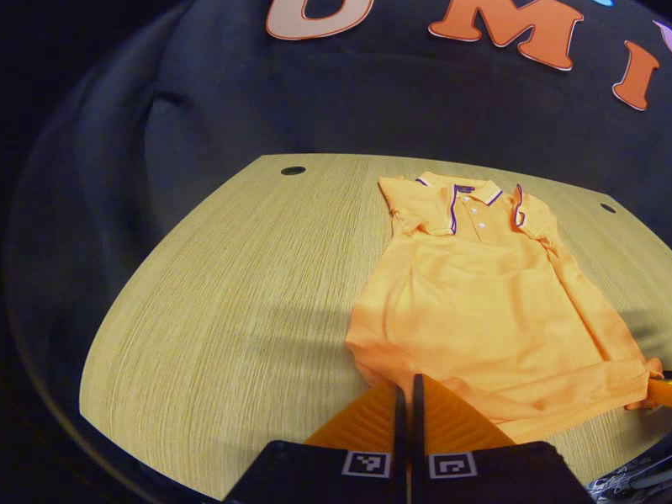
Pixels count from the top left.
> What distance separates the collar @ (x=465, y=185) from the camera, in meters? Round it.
0.47
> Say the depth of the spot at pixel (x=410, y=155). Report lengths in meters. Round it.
0.61
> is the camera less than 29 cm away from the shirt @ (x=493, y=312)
Yes
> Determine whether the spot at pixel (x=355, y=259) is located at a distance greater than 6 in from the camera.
Yes
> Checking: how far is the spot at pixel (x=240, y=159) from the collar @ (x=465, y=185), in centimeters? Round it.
55
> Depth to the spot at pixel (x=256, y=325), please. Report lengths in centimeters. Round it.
24
